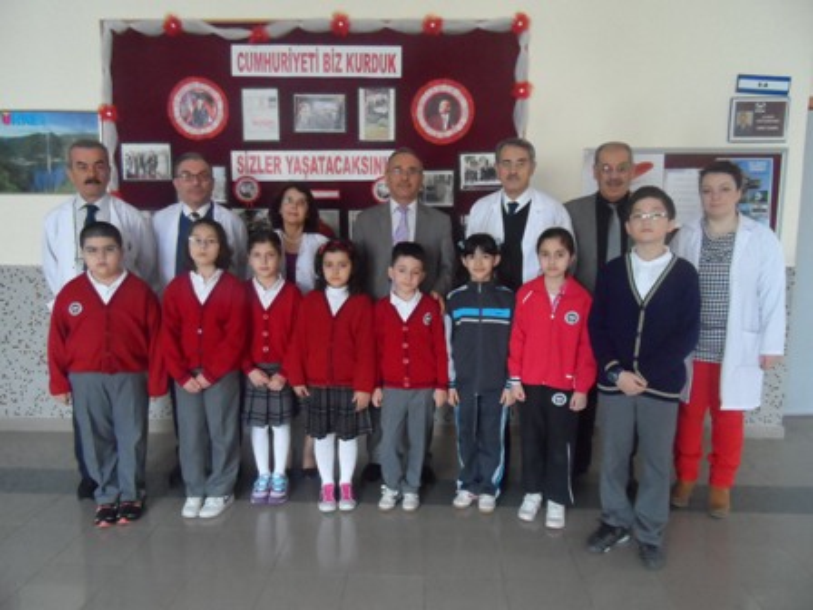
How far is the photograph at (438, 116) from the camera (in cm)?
330.2
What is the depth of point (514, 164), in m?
2.62
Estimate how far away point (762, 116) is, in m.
3.28
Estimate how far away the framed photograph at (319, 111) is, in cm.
333.5
